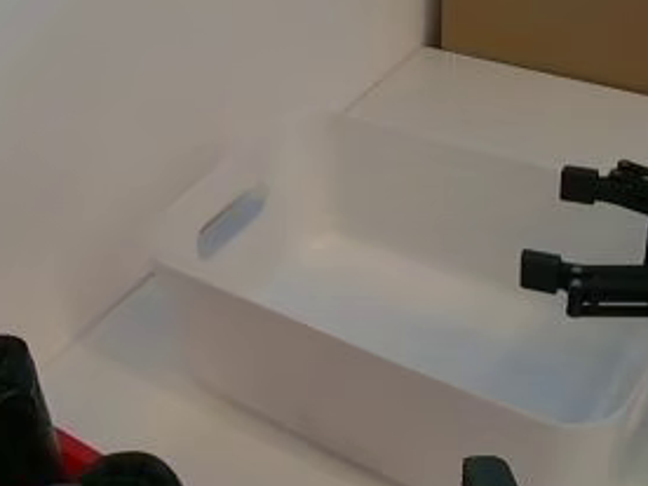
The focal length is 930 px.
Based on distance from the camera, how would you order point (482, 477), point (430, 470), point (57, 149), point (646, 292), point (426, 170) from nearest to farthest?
1. point (482, 477)
2. point (646, 292)
3. point (430, 470)
4. point (57, 149)
5. point (426, 170)

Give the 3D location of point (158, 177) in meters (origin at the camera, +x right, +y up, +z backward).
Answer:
(-0.126, 0.050, -0.692)

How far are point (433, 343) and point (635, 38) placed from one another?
402mm

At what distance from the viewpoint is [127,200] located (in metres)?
0.668

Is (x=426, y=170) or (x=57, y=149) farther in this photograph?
(x=426, y=170)

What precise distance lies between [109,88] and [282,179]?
144 millimetres

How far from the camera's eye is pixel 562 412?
59.5 centimetres

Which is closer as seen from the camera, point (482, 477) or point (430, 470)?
point (482, 477)

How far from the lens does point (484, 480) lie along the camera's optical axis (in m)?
0.170

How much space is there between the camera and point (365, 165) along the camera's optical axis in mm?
673

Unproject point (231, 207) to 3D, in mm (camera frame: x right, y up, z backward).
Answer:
(-67, 26, -662)

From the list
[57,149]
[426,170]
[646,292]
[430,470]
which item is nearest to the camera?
[646,292]

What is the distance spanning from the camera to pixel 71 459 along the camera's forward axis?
494 millimetres

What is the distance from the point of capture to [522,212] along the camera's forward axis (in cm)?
62.8

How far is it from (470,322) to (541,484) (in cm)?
19.2

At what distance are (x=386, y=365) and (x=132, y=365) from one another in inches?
9.14

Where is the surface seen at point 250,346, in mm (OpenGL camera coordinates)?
(-44, -60, -547)

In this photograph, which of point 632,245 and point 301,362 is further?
point 632,245

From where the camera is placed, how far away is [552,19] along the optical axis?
90.2 centimetres

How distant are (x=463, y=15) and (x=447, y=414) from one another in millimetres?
576

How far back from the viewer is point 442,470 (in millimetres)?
516

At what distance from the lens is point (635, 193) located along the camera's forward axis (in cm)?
48.7

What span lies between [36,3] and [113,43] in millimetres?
74
